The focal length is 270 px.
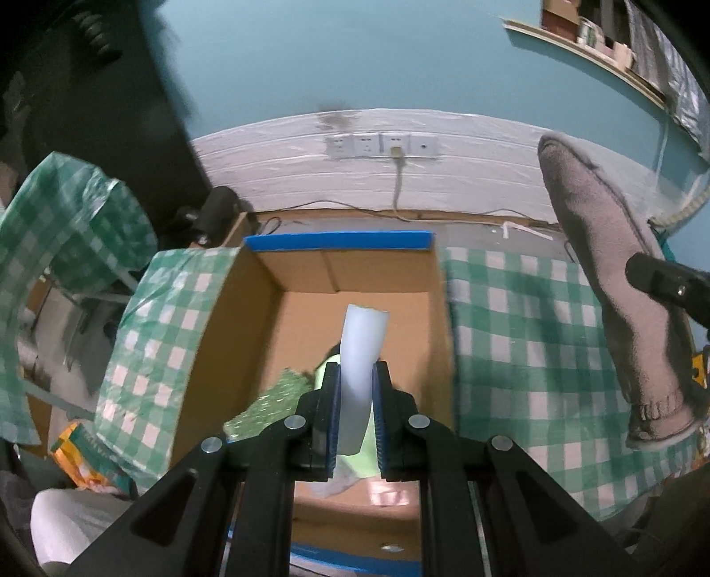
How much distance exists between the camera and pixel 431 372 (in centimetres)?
28.7

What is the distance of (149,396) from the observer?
328 millimetres

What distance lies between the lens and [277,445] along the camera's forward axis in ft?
0.214

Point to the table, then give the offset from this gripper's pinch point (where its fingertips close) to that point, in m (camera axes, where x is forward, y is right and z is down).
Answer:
[524,333], offset (0.184, 0.231, 0.012)

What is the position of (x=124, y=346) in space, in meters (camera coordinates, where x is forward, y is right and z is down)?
(0.365, -0.424, 0.087)

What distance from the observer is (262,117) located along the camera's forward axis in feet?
2.247

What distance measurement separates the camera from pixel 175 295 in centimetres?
42.3

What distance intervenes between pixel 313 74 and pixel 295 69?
0.056 m

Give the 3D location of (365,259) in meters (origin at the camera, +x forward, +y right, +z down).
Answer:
(0.316, 0.014, -0.046)

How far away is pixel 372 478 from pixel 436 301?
185mm

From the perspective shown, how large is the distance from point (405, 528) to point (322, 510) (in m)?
0.093

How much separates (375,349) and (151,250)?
639 mm

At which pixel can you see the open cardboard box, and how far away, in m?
(249, 320), 0.327 m

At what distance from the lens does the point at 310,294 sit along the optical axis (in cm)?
39.0

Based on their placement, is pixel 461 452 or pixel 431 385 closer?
pixel 461 452

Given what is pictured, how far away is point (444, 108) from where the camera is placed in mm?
601

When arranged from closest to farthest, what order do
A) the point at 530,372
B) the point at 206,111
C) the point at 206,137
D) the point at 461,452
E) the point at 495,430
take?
the point at 461,452 → the point at 495,430 → the point at 530,372 → the point at 206,111 → the point at 206,137

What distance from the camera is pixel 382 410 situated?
8.4 cm

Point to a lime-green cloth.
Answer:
(355,457)

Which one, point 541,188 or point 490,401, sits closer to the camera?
point 490,401
